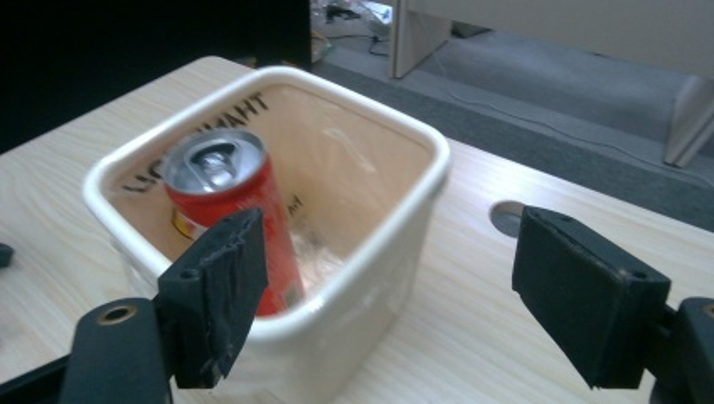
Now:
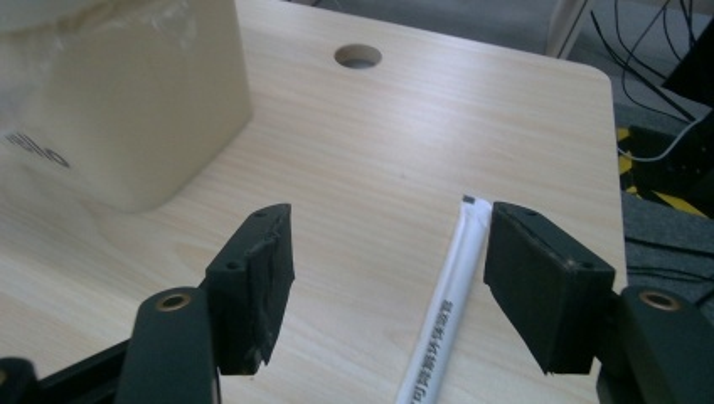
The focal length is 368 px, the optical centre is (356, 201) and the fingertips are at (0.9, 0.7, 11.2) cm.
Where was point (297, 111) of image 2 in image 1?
[455, 292]
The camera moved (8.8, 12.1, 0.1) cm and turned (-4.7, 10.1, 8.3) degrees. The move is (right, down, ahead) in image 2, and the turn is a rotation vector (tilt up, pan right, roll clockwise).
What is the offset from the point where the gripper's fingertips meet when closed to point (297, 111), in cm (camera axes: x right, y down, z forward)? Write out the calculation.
Match in image 1: (455, 292)
Lens distortion: small
With the camera's turn undone = (455, 292) rotated by (4.7, -10.1, -8.3) degrees = (396, 248)
Shift in y = 248 - 111 = 137 px
Pixels from centre = 248 - 201 = 47 px
Depth = (focal length · move down - pixels from centre · move ahead) / shift = (368 · 12.1 - 47 · 0.1) / 137 = (4452.8 - 4.7) / 137 = 4448.1 / 137 = 32.5 cm
Right of the camera = (x - centre x) · depth / focal length = (297 - 356) · 32.5 / 368 = -5.2 cm
Down from the camera = (y - centre y) · depth / focal length = (111 - 201) · 32.5 / 368 = -7.9 cm
From the fingertips = (right, down, depth) - fingertips = (-5.2, -7.9, 32.5) - (0.9, 0.7, 11.2) = (-6.1, -8.6, 21.3) cm
Is that point where the fingertips would close? no
